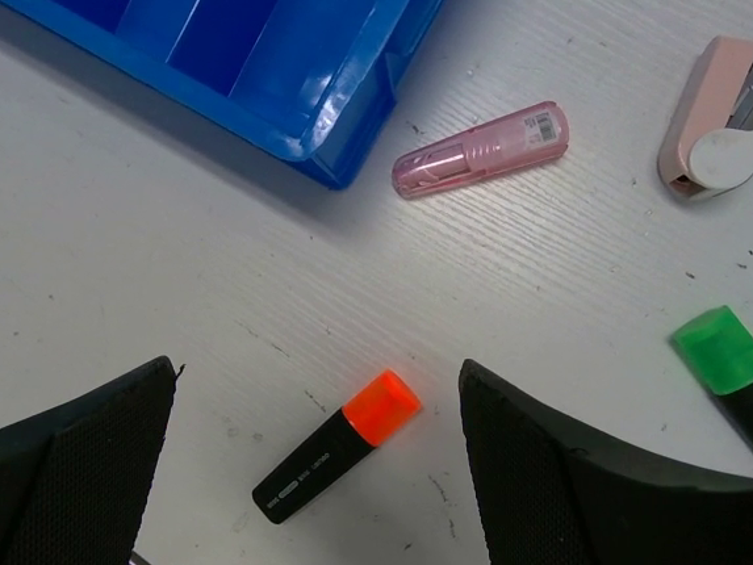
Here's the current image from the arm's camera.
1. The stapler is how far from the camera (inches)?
8.5 inches
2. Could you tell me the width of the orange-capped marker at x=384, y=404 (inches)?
1.0 inches
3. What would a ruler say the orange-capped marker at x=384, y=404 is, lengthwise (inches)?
4.2 inches
